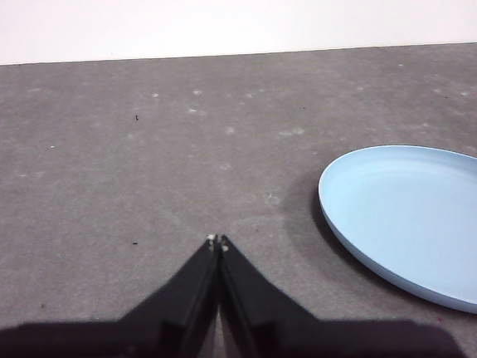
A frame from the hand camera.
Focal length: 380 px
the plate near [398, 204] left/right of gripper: right
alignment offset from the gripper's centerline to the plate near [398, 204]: right: 6 inches, down: 3 inches
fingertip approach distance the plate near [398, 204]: 8 inches
